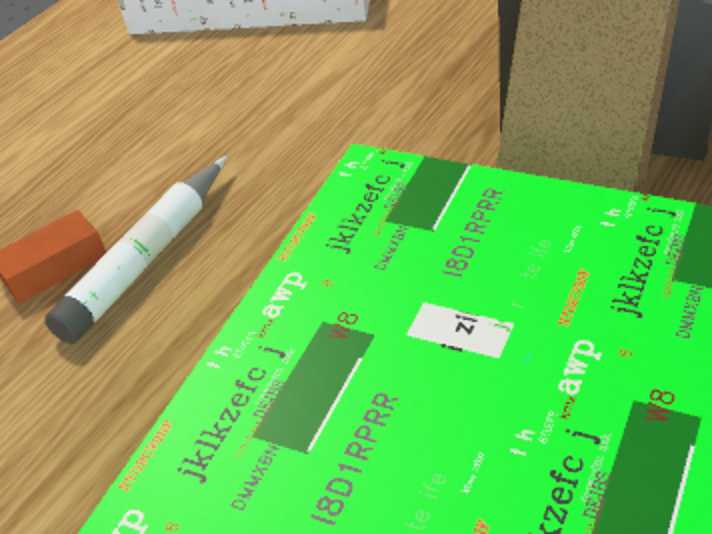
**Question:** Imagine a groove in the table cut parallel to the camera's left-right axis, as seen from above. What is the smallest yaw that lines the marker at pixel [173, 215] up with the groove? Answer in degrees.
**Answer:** 61 degrees.

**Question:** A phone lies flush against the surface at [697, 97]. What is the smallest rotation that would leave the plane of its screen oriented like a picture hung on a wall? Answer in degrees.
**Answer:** 0 degrees.

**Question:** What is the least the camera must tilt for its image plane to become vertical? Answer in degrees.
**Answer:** 43 degrees.

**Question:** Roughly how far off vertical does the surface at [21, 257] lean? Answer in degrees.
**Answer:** 89 degrees.

